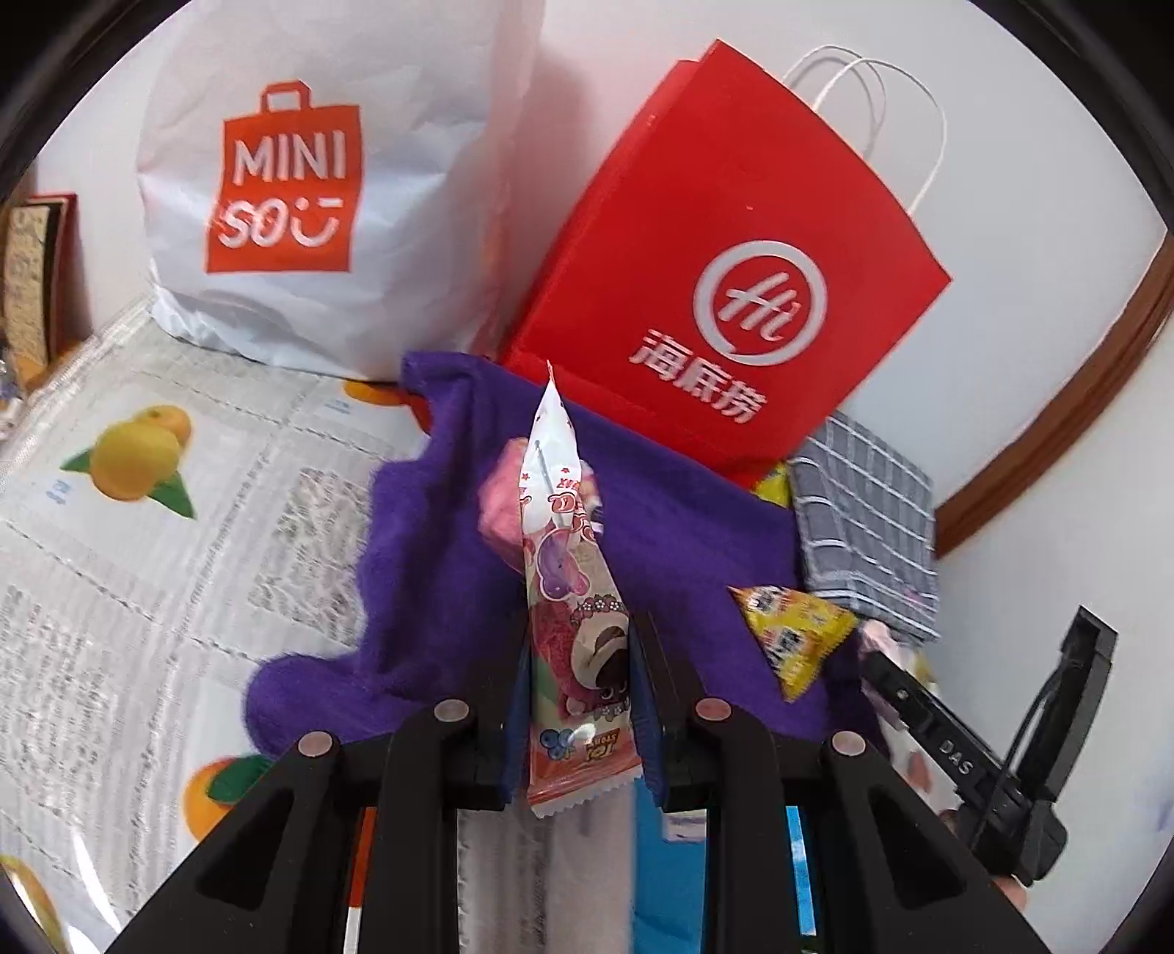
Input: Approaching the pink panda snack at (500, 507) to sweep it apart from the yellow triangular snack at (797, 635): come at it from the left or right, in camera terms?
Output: Right
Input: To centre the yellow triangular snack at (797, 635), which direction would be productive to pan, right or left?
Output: Right
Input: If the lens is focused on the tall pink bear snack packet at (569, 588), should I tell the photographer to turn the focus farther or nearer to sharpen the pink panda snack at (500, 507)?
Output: Farther
